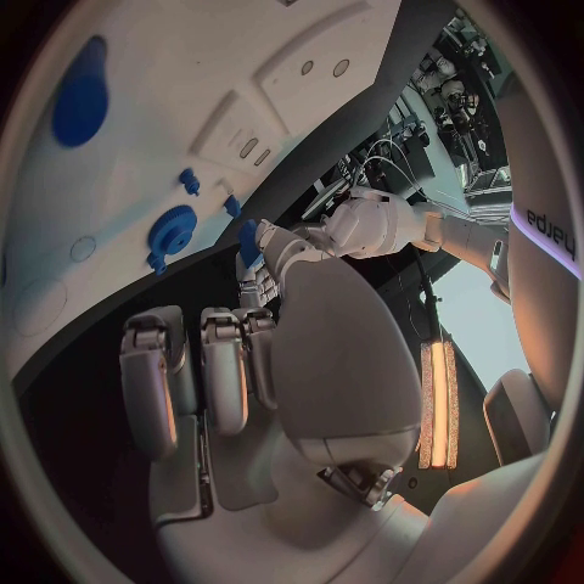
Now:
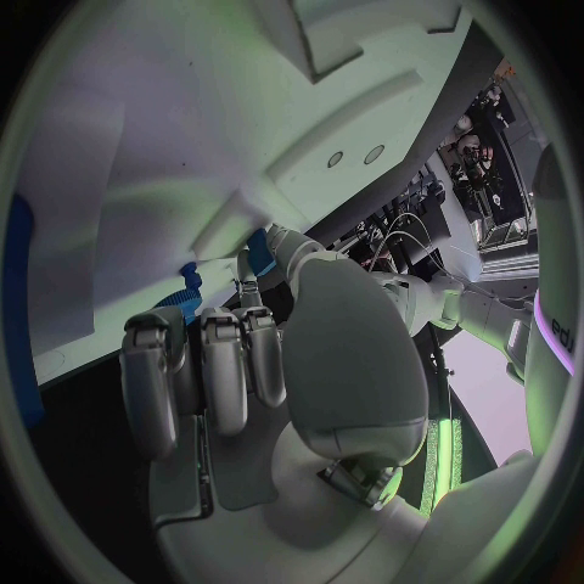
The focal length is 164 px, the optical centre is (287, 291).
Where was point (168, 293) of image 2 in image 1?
[166, 209]
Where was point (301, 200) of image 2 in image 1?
[281, 107]
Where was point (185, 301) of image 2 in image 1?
[182, 213]
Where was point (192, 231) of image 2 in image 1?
[193, 130]
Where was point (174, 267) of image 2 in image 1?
[174, 172]
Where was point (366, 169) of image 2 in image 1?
[337, 83]
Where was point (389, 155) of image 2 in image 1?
[357, 74]
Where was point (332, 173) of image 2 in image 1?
[307, 82]
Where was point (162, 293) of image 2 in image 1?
[161, 209]
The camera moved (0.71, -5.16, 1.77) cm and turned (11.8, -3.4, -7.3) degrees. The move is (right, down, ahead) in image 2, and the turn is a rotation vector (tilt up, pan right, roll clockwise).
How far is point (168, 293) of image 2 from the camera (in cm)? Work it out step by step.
Match in image 1: (166, 209)
Lens distortion: too large to triangulate
Depth by eye ≈ 13.1 cm
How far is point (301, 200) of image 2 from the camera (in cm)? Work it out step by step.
Match in image 1: (281, 107)
Lens distortion: too large to triangulate
Depth by eye ≈ 12.4 cm
